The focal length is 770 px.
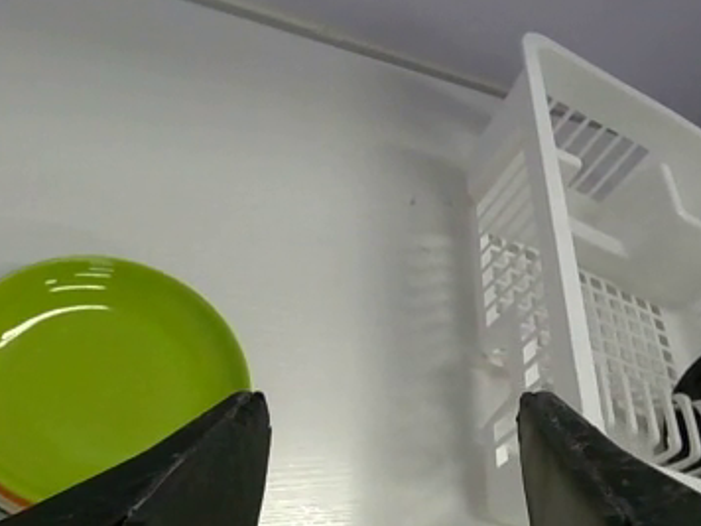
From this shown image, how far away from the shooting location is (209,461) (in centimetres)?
10.9

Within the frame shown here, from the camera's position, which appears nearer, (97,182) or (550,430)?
(550,430)

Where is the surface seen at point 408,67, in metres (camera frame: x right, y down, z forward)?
(0.064, -0.207, 0.839)

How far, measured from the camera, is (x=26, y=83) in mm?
563

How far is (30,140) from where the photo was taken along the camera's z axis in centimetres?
53.3

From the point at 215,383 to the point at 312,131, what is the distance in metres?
0.296

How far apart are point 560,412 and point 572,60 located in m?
0.609

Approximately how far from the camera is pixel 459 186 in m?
0.736

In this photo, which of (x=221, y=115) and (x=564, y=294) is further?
(x=221, y=115)

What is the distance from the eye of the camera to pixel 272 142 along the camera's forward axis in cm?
64.7

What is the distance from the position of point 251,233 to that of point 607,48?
546 mm

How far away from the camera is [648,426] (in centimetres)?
61.9

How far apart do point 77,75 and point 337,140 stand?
214mm

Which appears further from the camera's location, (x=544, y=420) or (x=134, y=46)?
(x=134, y=46)

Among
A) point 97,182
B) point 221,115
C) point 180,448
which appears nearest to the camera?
point 180,448

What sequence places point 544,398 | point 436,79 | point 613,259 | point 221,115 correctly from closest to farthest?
point 544,398 < point 221,115 < point 613,259 < point 436,79

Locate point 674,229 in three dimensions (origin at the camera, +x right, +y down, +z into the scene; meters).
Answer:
(0.304, -0.032, 0.702)

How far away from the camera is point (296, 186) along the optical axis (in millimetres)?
628

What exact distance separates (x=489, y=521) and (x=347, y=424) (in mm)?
121

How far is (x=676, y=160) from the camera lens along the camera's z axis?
0.739 m

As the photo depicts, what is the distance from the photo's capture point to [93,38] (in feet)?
2.040

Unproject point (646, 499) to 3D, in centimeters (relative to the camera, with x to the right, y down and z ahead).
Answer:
(3.4, 2.7, 8.5)

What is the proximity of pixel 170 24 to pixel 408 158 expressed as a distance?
233mm
